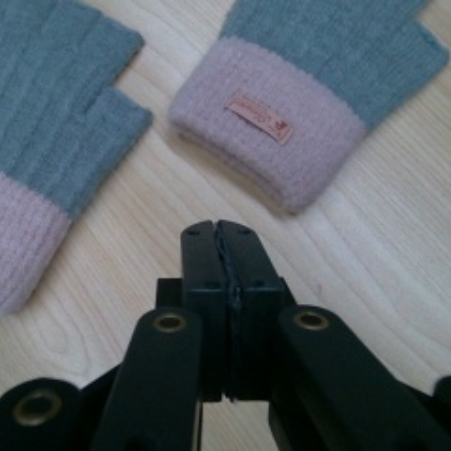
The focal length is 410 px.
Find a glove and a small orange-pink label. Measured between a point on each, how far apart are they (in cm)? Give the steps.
Glove: at (29, 126), depth ≈ 19.0 cm
Small orange-pink label: at (256, 113), depth ≈ 18.1 cm
Difference across the image ≈ 10.4 cm
Depth difference = 19.0 - 18.1 = 0.9 cm
Straight-line distance = sqrt(difference across the image^2 + depth difference^2) = sqrt(10.4^2 + 0.9^2) = 10.4 cm
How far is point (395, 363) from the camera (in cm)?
17.6
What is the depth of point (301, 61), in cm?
19.3
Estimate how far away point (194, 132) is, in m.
0.18
